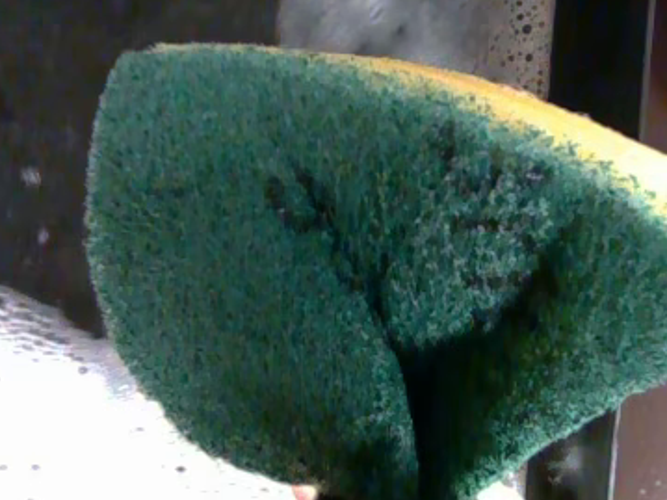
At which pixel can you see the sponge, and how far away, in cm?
(418,289), 6.8 cm

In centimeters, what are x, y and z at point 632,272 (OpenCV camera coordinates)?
(3.2, 0.2, 6.1)

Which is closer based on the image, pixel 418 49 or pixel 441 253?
pixel 441 253

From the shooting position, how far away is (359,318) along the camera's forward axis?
71mm

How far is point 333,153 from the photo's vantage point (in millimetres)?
68

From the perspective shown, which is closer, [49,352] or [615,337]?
[615,337]

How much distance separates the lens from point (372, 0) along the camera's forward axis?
5.10 inches

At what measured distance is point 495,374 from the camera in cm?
6.8

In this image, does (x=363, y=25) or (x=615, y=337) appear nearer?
(x=615, y=337)

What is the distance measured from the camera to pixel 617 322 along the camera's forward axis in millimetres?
62

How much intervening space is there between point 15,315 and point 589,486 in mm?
136

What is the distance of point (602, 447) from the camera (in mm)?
135

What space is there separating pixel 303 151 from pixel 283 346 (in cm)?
2.3

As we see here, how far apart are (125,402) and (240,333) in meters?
0.075

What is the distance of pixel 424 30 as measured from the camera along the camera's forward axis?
0.426 ft

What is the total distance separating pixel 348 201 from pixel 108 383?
0.092m

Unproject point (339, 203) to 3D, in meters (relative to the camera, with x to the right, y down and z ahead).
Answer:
(0.001, -0.005, 0.069)

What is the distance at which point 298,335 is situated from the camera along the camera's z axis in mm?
72
